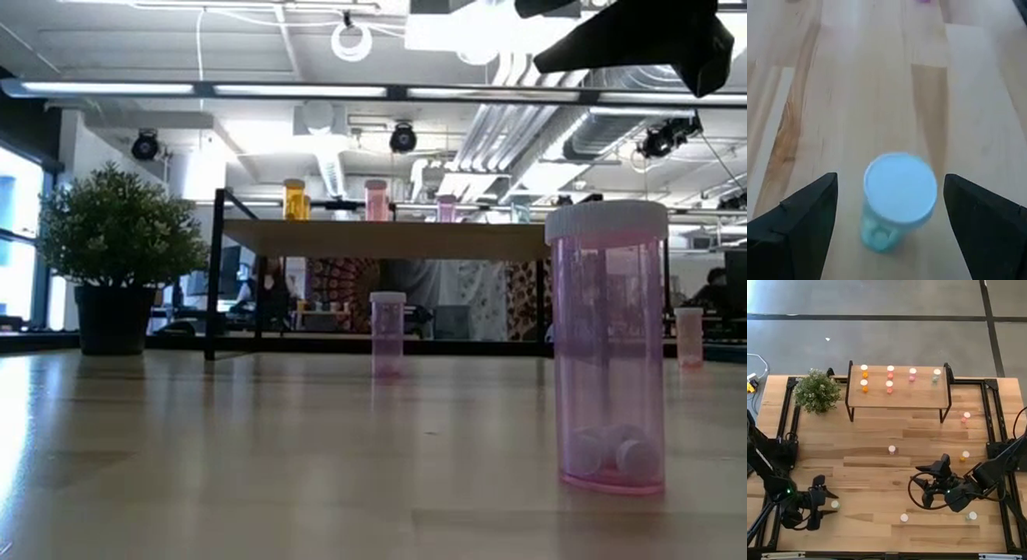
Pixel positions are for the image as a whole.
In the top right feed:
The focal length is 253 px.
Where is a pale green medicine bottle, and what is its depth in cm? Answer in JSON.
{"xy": [899, 201], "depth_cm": 8.5}
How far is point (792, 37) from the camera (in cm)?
22.5
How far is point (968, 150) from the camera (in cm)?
17.9
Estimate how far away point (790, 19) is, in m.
0.239
